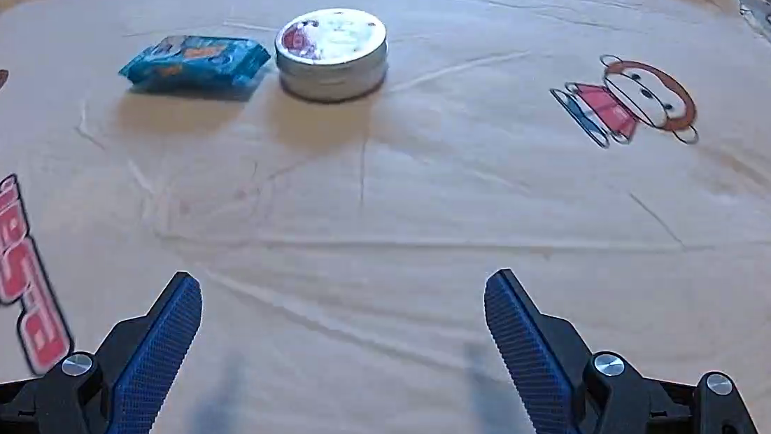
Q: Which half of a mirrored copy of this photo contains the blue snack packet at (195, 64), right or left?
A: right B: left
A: A
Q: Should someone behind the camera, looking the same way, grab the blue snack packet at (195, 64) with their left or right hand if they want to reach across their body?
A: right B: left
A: A
